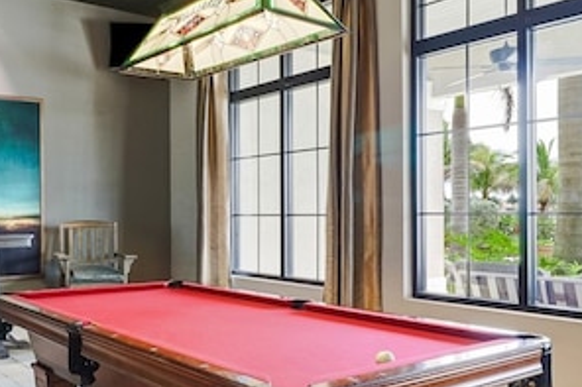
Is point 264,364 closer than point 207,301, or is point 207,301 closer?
point 264,364

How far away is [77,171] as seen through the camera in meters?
5.82

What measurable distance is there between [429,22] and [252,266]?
8.95 feet

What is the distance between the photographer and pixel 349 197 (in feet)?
15.2

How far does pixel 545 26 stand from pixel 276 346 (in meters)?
2.86

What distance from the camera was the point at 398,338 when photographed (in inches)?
88.9

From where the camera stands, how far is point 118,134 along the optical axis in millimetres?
6152

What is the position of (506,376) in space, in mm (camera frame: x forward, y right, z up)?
(2006, 630, -556)

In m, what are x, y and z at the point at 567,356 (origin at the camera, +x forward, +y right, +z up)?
(3.75, 1.49, -0.91)

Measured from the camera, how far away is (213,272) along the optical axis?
597 centimetres

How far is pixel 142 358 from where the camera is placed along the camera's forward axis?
1788mm

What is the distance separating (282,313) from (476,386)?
1.04m

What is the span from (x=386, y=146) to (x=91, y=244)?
9.56ft

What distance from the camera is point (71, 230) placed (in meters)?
5.58

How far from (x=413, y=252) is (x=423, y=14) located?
1662mm

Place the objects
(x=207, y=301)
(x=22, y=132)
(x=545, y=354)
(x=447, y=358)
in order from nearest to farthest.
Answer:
1. (x=447, y=358)
2. (x=545, y=354)
3. (x=207, y=301)
4. (x=22, y=132)

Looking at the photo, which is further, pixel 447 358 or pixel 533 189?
pixel 533 189

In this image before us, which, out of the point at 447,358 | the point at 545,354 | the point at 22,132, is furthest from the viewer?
the point at 22,132

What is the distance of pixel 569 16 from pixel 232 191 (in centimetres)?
336

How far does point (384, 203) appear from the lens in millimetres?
4596

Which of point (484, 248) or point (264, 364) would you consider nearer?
point (264, 364)

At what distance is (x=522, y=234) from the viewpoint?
4.05 m

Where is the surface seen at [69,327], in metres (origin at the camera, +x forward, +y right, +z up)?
(2.16, -0.82, -0.49)
